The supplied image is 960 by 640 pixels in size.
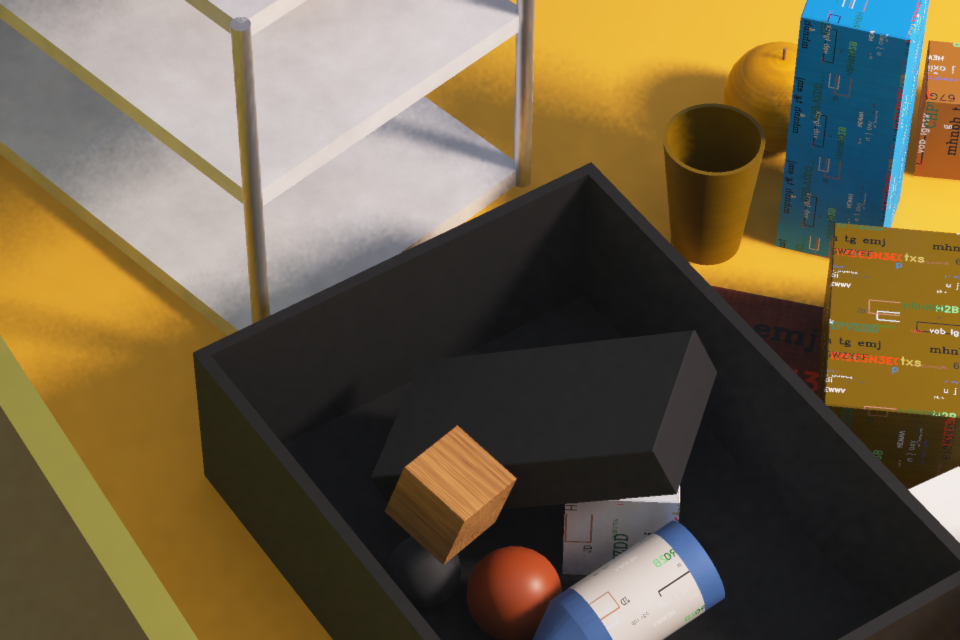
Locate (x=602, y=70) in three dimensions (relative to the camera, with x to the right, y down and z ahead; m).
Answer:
(0.089, -0.181, 2.298)

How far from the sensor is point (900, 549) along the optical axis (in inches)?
75.07

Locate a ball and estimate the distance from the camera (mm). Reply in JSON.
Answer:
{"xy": [512, 592], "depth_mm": 1912}

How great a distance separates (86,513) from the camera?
1.548m

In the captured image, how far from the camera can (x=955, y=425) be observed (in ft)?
6.440

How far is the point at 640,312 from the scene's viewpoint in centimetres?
207.9

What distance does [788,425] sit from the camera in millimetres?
1965

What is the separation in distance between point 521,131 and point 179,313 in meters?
0.266

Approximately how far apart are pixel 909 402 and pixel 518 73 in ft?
1.208

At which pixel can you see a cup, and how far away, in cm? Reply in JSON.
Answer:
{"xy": [710, 179], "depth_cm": 209.4}

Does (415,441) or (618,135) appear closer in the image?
(415,441)

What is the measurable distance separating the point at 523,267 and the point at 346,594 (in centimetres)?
29.5

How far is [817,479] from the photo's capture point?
1962 mm

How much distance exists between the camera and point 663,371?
6.288 ft

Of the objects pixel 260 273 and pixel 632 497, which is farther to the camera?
pixel 260 273

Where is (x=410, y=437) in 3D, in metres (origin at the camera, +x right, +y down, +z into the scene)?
(-0.043, 0.073, 1.974)

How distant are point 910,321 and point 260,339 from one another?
1.350 feet

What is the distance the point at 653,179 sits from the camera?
2225 millimetres
